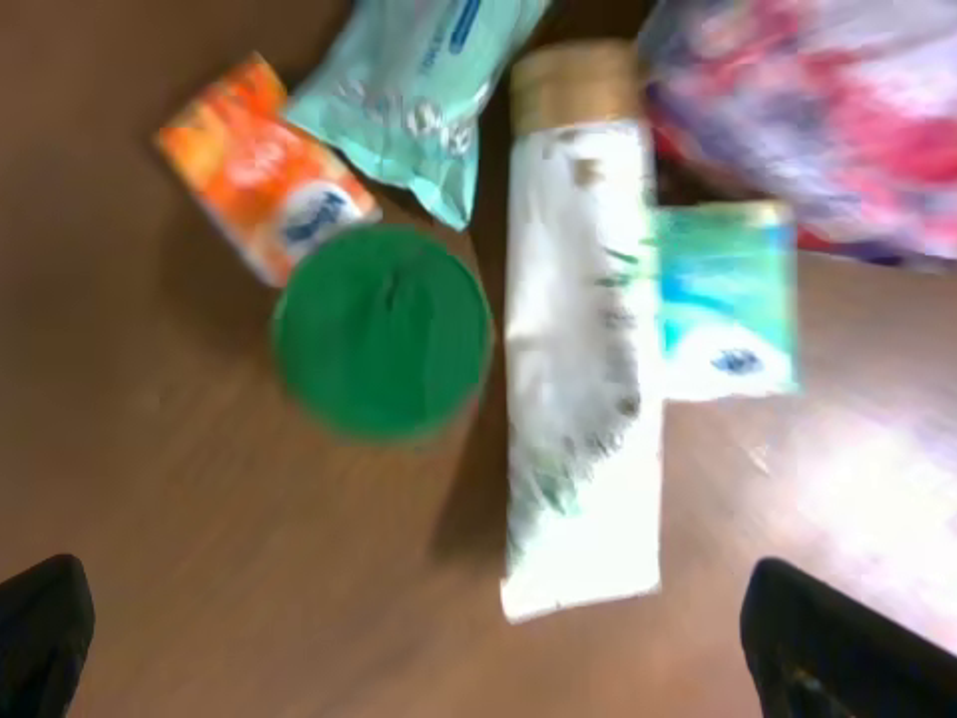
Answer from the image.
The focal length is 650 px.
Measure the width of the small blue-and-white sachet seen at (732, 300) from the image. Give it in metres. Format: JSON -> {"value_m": 0.056}
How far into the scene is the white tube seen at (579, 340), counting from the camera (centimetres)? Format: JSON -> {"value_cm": 26.1}
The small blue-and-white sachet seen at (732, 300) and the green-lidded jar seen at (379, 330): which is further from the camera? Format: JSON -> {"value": "small blue-and-white sachet"}
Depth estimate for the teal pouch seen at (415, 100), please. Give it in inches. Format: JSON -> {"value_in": 9.7}
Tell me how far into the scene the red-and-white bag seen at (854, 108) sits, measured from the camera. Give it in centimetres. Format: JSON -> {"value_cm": 22.3}
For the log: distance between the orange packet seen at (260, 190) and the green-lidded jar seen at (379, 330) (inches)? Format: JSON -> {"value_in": 3.9}
